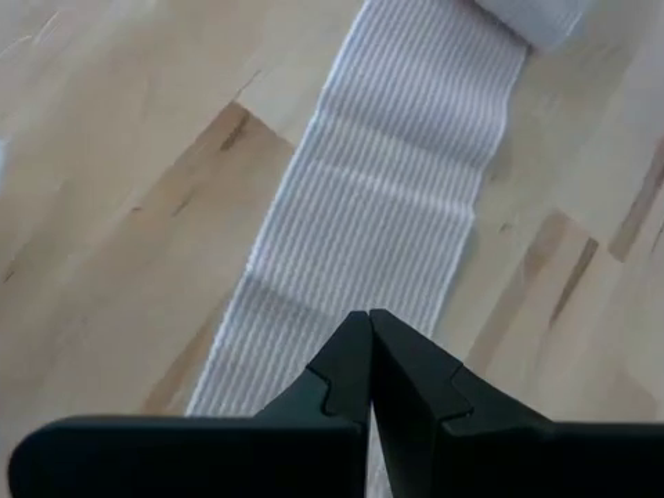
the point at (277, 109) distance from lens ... 17.2cm
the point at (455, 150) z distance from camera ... 19.0cm
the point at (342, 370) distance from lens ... 7.3cm
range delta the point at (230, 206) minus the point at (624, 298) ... -3.8cm
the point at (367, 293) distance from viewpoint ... 16.8cm
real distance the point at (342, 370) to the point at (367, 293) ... 9.6cm
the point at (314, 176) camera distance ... 17.1cm
